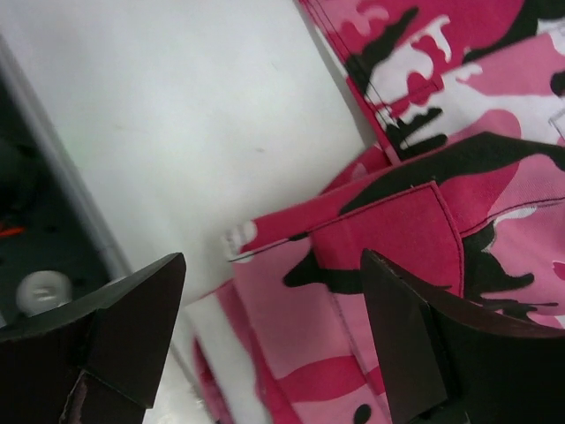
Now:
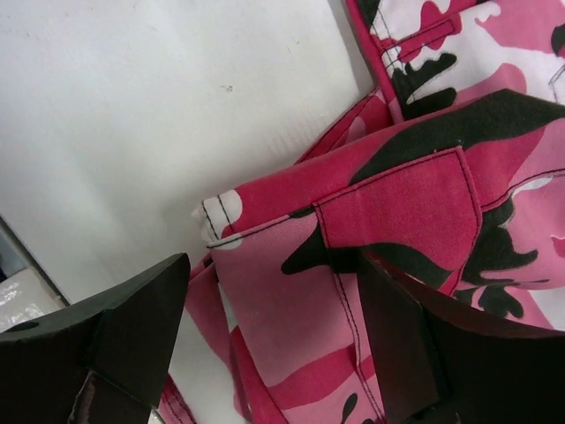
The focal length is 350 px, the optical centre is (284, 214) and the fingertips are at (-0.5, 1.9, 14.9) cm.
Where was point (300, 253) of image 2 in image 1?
[298, 270]
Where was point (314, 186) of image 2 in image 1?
[309, 217]
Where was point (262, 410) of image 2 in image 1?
[273, 399]
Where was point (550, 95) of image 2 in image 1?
[551, 131]
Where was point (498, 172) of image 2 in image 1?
[473, 202]
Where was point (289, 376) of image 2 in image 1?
[294, 371]
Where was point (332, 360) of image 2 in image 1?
[339, 366]
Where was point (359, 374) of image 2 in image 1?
[371, 387]
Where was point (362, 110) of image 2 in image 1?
[363, 158]
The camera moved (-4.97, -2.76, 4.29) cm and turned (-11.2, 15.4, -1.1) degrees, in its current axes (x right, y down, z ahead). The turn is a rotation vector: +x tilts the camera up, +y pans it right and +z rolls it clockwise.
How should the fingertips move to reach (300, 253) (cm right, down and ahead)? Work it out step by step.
In image 1: (298, 270)
Lens distortion: small
Corrected for the turn = (298, 270) rotated by (11.2, -15.4, 1.1) degrees = (202, 201)
Parallax in x = 202 - 300 = -98 px
Pixels from centre = 202 - 284 = -82 px
Depth = (focal length * move right - pixels from centre * move ahead) / parallax = (350 * (-4.97) - (-82) * 4.29) / (-98) = (-1739.5 - (-351.78)) / (-98) = -1387.72 / (-98) = 14.2 cm
Right of the camera = (x - centre x) * depth / focal length = (300 - 284) * 14.2 / 350 = 0.6 cm
Down from the camera = (y - centre y) * depth / focal length = (253 - 214) * 14.2 / 350 = 1.6 cm
Offset = (right, down, depth) - fingertips = (0.6, 1.6, 14.2) - (-0.5, 1.9, 14.9) = (1.1, -0.3, -0.7) cm
Between the fingers? yes
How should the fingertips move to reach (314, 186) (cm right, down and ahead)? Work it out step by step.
In image 1: (309, 217)
Lens distortion: small
Corrected for the turn = (309, 217) rotated by (11.2, -15.4, 1.1) degrees = (214, 146)
Parallax in x = 214 - 314 = -100 px
Pixels from centre = 214 - 284 = -70 px
Depth = (focal length * move right - pixels from centre * move ahead) / parallax = (350 * (-4.97) - (-70) * 4.29) / (-100) = (-1739.5 - (-300.3)) / (-100) = -1439.2 / (-100) = 14.4 cm
Right of the camera = (x - centre x) * depth / focal length = (314 - 284) * 14.4 / 350 = 1.2 cm
Down from the camera = (y - centre y) * depth / focal length = (186 - 214) * 14.4 / 350 = -1.2 cm
Offset = (right, down, depth) - fingertips = (1.2, -1.2, 14.4) - (-0.5, 1.9, 14.9) = (1.7, -3.1, -0.5) cm
Between the fingers? no
